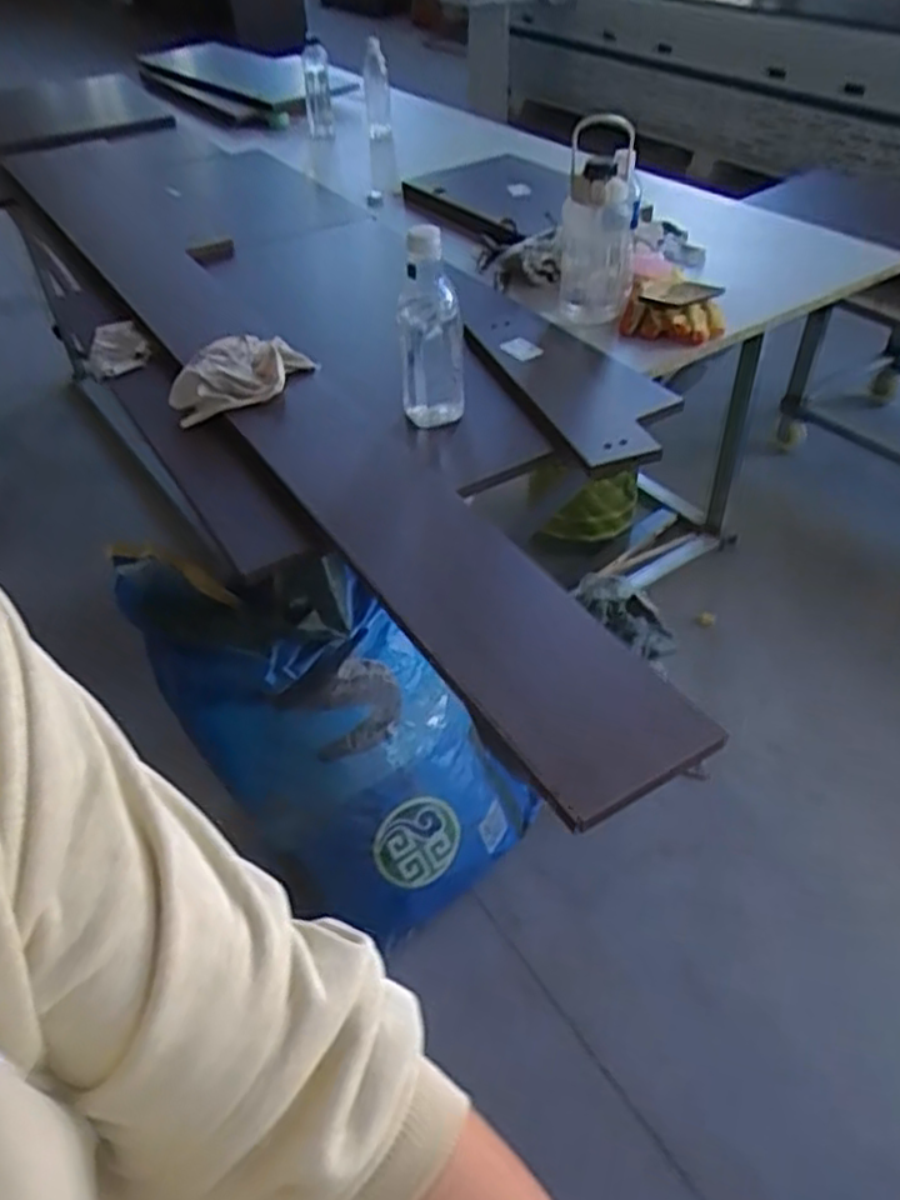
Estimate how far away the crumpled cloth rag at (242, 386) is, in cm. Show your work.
Endpoints: (170, 407), (311, 359)
True size ≈ 21.3 cm
Apparent size = √((311 − 170)² + (407 − 359)²) = 149 px
Focal length ≈ 860 px
Depth = focal length × true size / apparent size = 860 × 21.3 / 149 = 122.9 cm
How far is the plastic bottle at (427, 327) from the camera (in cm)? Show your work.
Endpoints: (424, 224), (437, 429)
True size ≈ 27.0 cm
Apparent size = √((437 − 424)² + (429 − 224)²) = 205 px
Depth = focal length × true size / apparent size = 860 × 27.0 / 205 = 113.3 cm
